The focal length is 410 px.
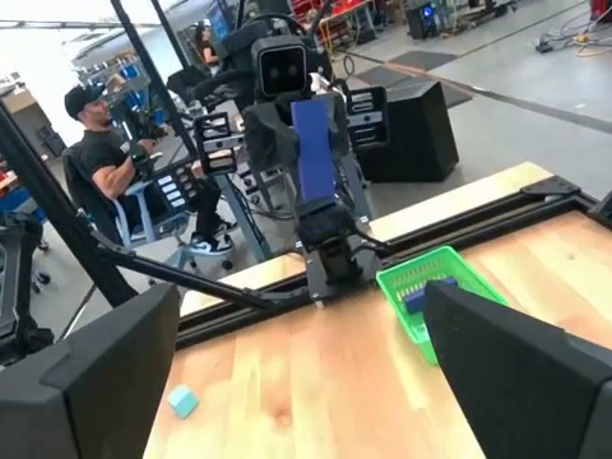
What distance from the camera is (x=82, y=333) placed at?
0.228 feet

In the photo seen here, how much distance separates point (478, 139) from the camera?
2.85 metres

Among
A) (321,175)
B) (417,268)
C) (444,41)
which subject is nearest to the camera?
(321,175)

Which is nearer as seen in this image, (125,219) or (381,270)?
(381,270)

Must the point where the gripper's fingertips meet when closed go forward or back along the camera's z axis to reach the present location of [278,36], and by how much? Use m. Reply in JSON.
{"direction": "forward", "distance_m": 0.290}

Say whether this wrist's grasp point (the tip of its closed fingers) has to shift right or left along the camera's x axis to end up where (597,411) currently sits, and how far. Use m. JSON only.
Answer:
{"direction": "right", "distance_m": 0.041}

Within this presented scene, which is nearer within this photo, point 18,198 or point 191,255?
point 191,255

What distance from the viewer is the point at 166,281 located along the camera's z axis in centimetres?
65.1

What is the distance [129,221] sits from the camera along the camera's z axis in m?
2.20

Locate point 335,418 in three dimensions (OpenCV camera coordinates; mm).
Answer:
(34, 223, 490)

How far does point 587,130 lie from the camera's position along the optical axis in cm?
243.6

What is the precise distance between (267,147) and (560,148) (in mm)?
2496

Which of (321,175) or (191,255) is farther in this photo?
(191,255)

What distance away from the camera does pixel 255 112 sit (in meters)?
0.37

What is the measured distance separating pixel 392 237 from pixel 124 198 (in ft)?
5.93

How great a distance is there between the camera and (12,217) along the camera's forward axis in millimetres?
738

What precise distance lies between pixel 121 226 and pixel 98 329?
2299mm

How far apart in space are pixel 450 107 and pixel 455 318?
3.79m

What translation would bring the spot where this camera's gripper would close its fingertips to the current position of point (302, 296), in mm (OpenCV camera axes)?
(-7, 93, 576)

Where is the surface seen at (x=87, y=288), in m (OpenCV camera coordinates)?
(-1.745, 0.473, 3.127)

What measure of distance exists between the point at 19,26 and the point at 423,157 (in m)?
4.21

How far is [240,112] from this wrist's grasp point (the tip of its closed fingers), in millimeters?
324

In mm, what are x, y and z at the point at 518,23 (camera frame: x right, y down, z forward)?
(2407, -2351, 4864)

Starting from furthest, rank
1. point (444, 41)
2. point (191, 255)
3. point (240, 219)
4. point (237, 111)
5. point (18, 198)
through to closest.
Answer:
point (444, 41) → point (18, 198) → point (191, 255) → point (240, 219) → point (237, 111)

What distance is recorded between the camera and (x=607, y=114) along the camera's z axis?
2.52 meters

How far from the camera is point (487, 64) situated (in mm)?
4144

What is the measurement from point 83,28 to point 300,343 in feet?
16.52
